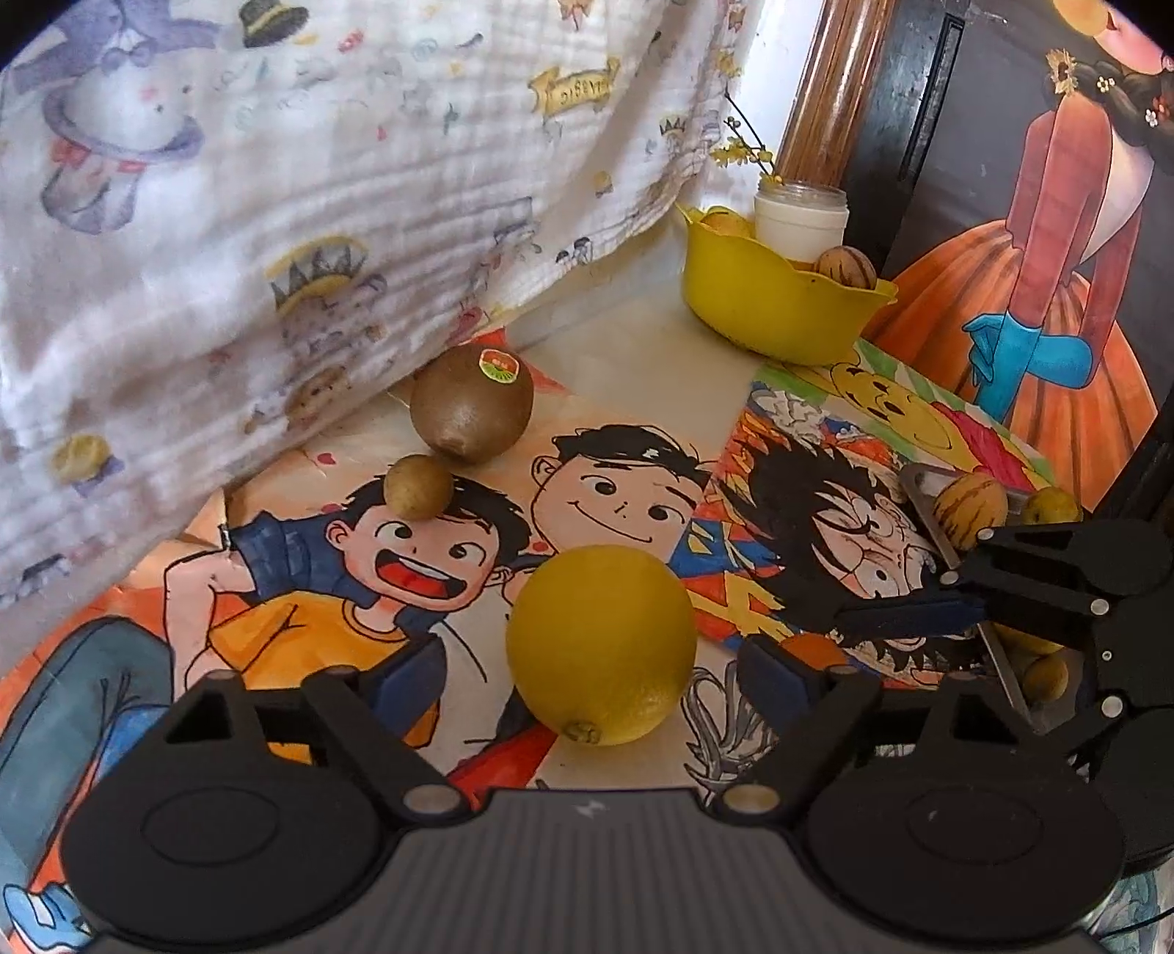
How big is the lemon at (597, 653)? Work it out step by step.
True size ~ 5.4 cm
Edge pixels: (576, 740), (625, 546)
Apparent size = sqrt((625 - 576)**2 + (740 - 546)**2) = 200 px
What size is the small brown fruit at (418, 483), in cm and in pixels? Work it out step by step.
True size ~ 2.6 cm
Edge pixels: (418, 454), (418, 520)
Apparent size = 520 - 454 = 66 px
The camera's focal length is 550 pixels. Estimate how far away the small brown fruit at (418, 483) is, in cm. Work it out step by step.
Depth = focal length * true size / apparent size = 550 * 2.6 / 66 = 21.7 cm
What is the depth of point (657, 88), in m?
0.27
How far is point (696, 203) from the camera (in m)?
0.50
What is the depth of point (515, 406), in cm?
23.2
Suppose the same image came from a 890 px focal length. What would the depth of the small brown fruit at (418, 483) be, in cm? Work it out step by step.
Depth = focal length * true size / apparent size = 890 * 2.6 / 66 = 35.1 cm
